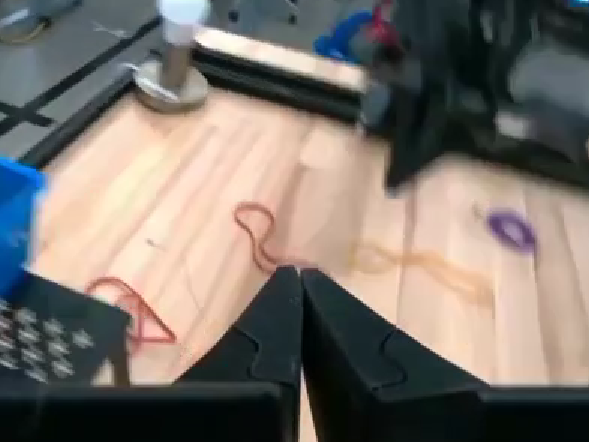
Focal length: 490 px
Going by depth from the camera, is the surface at 242,209 the nearer one relative to the surface at 309,6? Answer yes or no.
Answer:
yes
Relative to the camera, is the surface at 71,268 nearer than the surface at 66,42? Answer yes or no.
Answer:
yes
what is distance of the surface at 146,247 to the camera
Use millimetres.
Answer:
449
What's the 3D distance the surface at 71,268 to the surface at 297,312? Use millimetres.
Answer:
386
